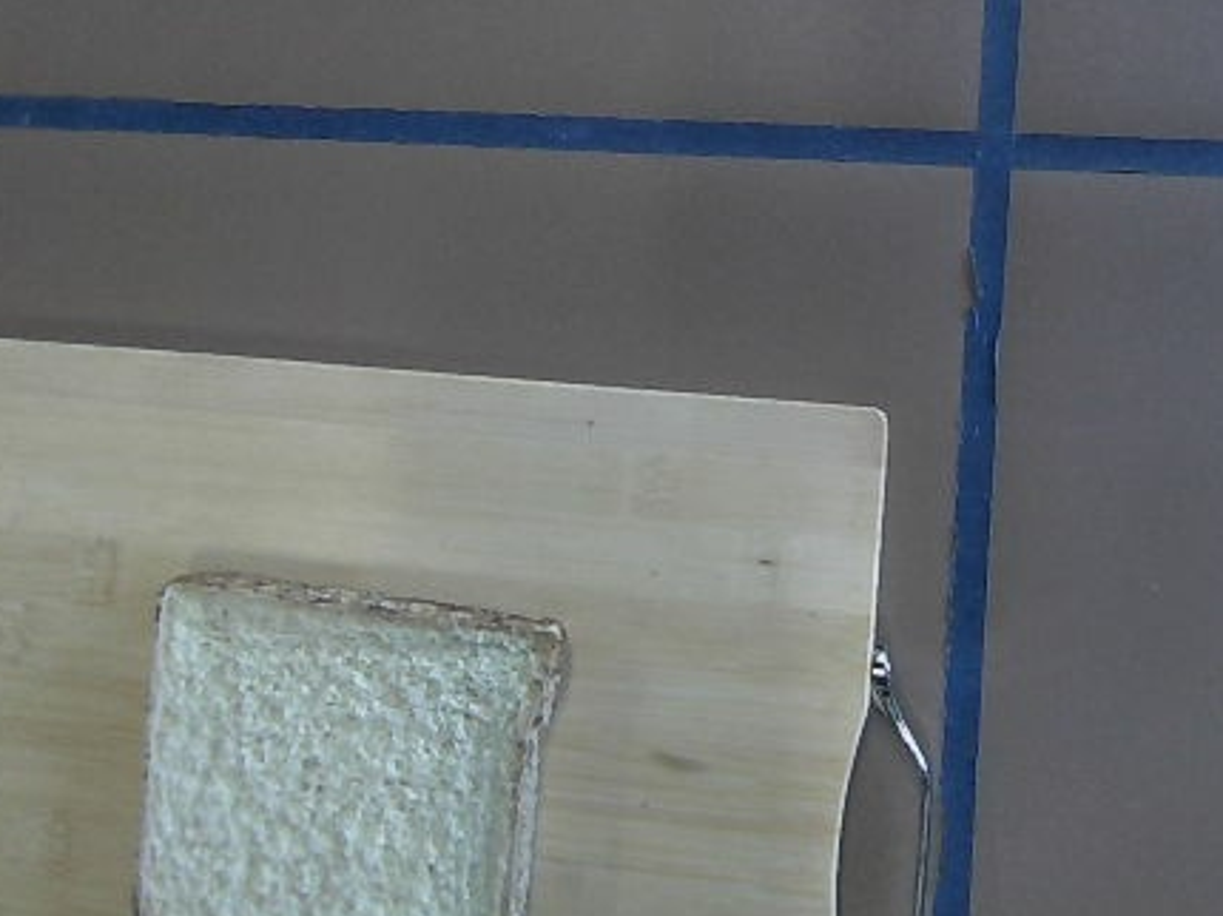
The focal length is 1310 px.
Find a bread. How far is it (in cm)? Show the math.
Location: (339, 735)
Opposite edges: (147, 799), (529, 841)
Size in the image = √((529 − 147)² + (841 − 799)²) = 384 px
True size ≈ 10.5 cm
Depth = focal length × true size ÷ size in the image = 1310 × 10.5 ÷ 384 = 35.8 cm
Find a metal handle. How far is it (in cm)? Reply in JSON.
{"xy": [885, 701], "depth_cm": 35.8}
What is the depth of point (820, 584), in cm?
35.7
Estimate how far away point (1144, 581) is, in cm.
36.2
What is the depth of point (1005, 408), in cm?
36.8
